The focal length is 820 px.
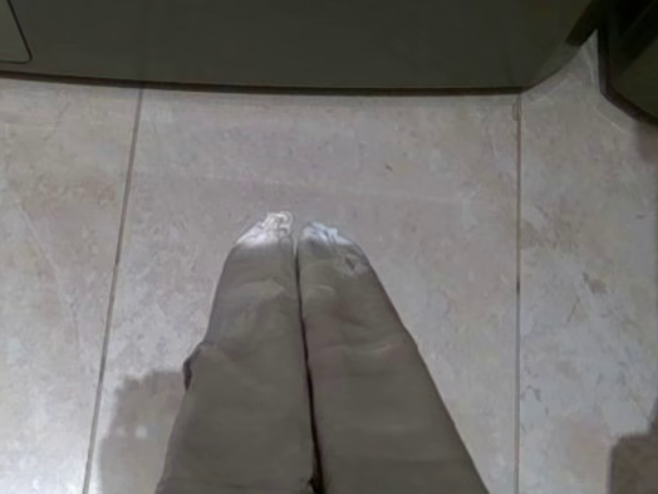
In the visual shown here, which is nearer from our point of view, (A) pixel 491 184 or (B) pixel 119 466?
(B) pixel 119 466

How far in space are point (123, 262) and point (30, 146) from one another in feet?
0.429

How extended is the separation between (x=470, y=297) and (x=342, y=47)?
225mm

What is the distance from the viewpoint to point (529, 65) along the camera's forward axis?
27.56 inches

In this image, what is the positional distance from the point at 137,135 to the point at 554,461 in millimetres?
430

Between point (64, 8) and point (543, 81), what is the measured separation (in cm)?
39.5

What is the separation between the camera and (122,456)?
619mm

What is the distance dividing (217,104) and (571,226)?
1.039ft

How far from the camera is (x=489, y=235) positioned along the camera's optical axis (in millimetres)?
719

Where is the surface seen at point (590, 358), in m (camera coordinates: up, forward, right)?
(-0.090, 0.698, 0.208)

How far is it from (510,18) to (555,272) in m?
0.211

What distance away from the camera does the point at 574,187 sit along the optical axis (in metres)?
0.743

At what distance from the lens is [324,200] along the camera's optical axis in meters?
0.707

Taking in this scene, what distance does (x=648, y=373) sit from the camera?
2.299 feet

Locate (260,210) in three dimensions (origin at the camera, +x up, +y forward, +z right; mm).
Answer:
(31, 700, -59)

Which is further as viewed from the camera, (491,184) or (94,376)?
(491,184)

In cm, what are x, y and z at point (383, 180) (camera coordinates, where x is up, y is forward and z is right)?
(5.7, 72.1, 4.4)

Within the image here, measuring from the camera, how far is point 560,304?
708 millimetres

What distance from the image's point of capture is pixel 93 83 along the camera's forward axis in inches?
27.98

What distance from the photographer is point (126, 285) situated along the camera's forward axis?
66.1 centimetres

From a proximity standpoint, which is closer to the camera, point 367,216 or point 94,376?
point 94,376
